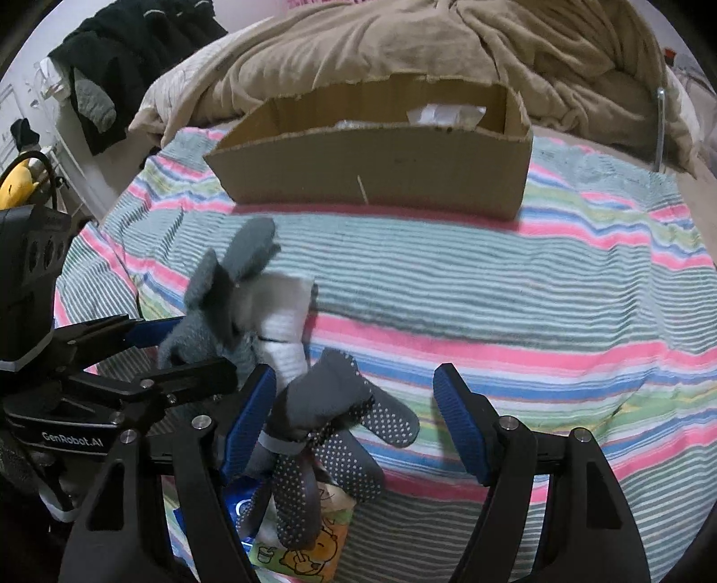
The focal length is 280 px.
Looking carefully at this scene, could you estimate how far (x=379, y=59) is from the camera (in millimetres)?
333

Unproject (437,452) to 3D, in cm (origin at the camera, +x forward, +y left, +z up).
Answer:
(12.4, -4.4, -8.3)

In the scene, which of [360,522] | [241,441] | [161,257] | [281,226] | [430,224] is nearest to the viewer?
[241,441]

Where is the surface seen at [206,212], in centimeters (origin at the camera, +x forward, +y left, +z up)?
(25.6, 15.7, 8.6)

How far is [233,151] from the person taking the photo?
18.0 centimetres

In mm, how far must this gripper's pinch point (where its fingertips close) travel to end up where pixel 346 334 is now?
37

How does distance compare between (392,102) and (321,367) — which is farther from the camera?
(392,102)

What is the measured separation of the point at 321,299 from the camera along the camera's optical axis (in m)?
0.167

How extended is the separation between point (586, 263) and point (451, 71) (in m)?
0.364

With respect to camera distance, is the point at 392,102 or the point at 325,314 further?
the point at 392,102

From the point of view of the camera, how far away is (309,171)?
0.185 metres

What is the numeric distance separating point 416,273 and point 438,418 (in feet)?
0.273

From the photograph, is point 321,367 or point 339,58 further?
point 339,58

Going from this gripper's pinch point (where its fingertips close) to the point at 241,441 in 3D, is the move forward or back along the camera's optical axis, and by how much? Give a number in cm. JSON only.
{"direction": "back", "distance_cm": 5.5}

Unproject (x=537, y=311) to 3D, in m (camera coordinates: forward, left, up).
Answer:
(0.130, -0.103, -0.010)

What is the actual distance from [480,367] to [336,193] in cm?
15.5

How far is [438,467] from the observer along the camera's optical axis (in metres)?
0.120

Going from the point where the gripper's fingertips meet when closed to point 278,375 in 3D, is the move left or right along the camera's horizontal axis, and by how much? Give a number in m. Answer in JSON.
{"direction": "left", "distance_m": 0.042}

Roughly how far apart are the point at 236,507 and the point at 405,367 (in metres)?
0.135

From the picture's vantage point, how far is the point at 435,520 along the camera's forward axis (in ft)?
0.345

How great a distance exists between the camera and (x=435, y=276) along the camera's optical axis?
15.6cm

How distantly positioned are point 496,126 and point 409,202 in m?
0.129

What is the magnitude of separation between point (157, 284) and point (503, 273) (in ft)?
0.970

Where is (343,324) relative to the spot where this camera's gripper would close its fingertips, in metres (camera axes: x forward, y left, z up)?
(0.036, 0.007, 0.018)

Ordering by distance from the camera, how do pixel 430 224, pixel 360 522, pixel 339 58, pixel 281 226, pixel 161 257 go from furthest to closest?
pixel 339 58 → pixel 161 257 → pixel 281 226 → pixel 430 224 → pixel 360 522

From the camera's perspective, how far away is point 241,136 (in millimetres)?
229

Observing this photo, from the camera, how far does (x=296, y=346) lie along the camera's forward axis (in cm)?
15.2
